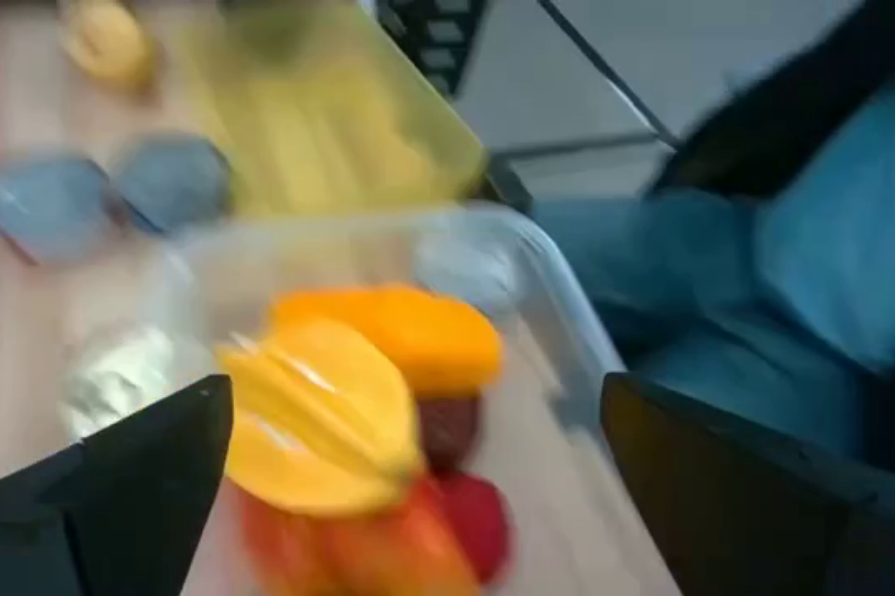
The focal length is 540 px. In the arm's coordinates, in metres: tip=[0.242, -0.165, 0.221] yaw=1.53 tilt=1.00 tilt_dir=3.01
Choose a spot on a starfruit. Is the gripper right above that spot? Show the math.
Starfruit: at (319, 414)
Going straight down, the gripper lands at: (362, 540)
Offset right in the picture ≈ -0.020 m
Offset up in the picture ≈ 0.034 m
Picture right, in the arm's axes = (cos(yaw), sin(yaw)) = (cos(1.53), sin(1.53)) = (0.041, 0.999)
Picture up, in the arm's axes = (-sin(yaw), cos(yaw)) = (-0.999, 0.041)
Move = offset right × picture right + offset up × picture up = -0.020 × (0.041, 0.999) + 0.034 × (-0.999, 0.041) = (-0.035, -0.019) m
Target = tip + move = (0.242, -0.165) + (-0.035, -0.019) = (0.207, -0.184) m
Length of the move = √((-0.035)² + (-0.019)²) = 0.040 m
Lined up (within 0.02 m)? 0.040 ≥ 0.02, so no
